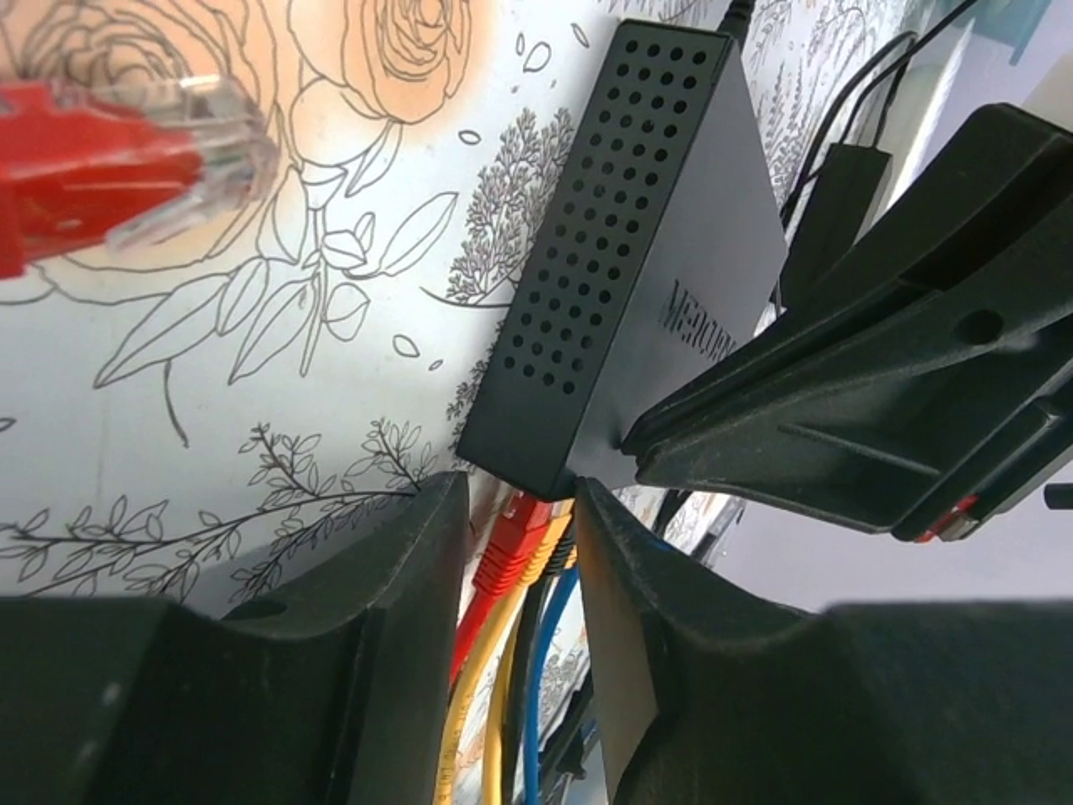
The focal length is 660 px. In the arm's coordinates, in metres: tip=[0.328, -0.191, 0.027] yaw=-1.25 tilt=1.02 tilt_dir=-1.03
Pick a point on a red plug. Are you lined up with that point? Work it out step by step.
Red plug: at (523, 520)
Going straight down, the gripper lands at: (517, 488)
Gap right in the image: about 0.005 m
Gap up in the image: about -0.016 m
Image right, in the arm's axes = (cos(yaw), sin(yaw)) = (cos(-1.25), sin(-1.25)) = (0.315, -0.949)
Image up, in the arm's axes = (-sin(yaw), cos(yaw)) = (0.949, 0.315)
Move = gap right * image right + gap up * image up = 0.005 * (0.315, -0.949) + (-0.016) * (0.949, 0.315) = (-0.014, -0.010) m
New position = tip + move = (0.328, -0.191) + (-0.014, -0.010) = (0.314, -0.201) m
Distance to move = sqrt((-0.014)^2 + (-0.010)^2) = 0.017 m
Lined up (within 0.02 m)? 0.017 < 0.02, so yes
